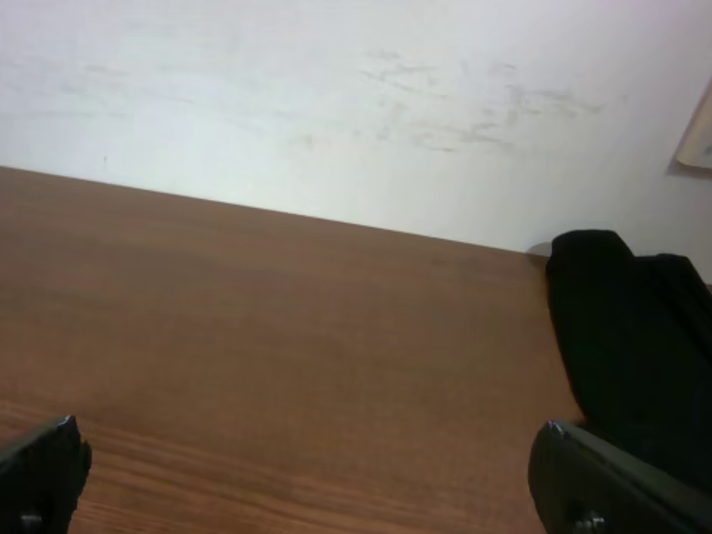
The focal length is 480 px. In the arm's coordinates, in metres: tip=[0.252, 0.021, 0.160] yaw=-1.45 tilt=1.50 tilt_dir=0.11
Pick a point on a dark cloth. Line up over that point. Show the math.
Dark cloth: at (678, 390)
Going straight down, the gripper lands: below the picture
Error right in the picture ≈ 0.329 m
Error up in the picture ≈ 0.234 m
Picture right, in the arm's axes = (cos(yaw), sin(yaw)) = (cos(-1.45), sin(-1.45)) = (0.121, -0.993)
Picture up, in the arm's axes = (-sin(yaw), cos(yaw)) = (0.993, 0.121)
Move = error right × picture right + error up × picture up = 0.329 × (0.121, -0.993) + 0.234 × (0.993, 0.121) = (0.272, -0.298) m
Target = tip + move = (0.252, 0.021) + (0.272, -0.298) = (0.524, -0.277) m
Distance to move = √(0.272² + (-0.298)²) = 0.403 m
Lined up to begin with (within 0.02 m)? 0.403 ≥ 0.02, so no
